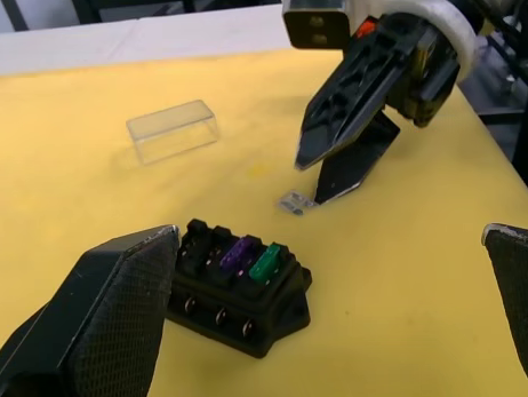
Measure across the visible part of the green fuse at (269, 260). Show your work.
Real size ~ 1.9 cm
Endpoints: (254, 281), (279, 248)
Size in the image = sqrt((279 - 254)**2 + (281 - 248)**2) = 41 px
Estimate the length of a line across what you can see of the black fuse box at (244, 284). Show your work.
Real size ~ 4.9 cm
Endpoints: (227, 343), (258, 239)
Size in the image = sqrt((258 - 227)**2 + (343 - 239)**2) = 109 px
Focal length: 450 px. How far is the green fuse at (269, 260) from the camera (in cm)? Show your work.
Depth = focal length * real size / size in the image = 450 * 1.9 / 41 = 20.9 cm
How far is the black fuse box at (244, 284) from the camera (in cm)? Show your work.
Depth = focal length * real size / size in the image = 450 * 4.9 / 109 = 20.2 cm
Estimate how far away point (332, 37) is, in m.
0.26
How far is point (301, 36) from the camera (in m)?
0.27
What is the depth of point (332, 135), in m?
0.23
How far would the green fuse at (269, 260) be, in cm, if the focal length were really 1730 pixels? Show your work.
Depth = focal length * real size / size in the image = 1730 * 1.9 / 41 = 80.2 cm
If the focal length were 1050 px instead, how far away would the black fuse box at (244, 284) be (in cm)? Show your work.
Depth = focal length * real size / size in the image = 1050 * 4.9 / 109 = 47.2 cm
